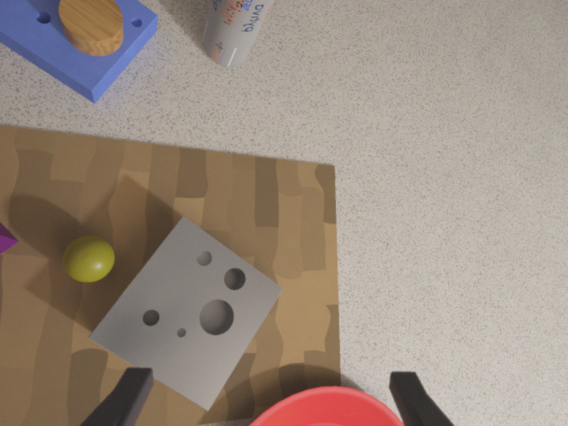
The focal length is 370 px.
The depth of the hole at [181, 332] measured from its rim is 0.5 cm.
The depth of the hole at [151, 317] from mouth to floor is 2.4 cm.
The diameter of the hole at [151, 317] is 1.4 cm.
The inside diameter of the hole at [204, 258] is 1.4 cm.
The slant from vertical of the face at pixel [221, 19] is 0°.
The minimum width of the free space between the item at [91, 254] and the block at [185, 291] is 2.0 cm.
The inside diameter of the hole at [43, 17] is 1.2 cm.
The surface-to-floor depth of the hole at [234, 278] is 2.3 cm.
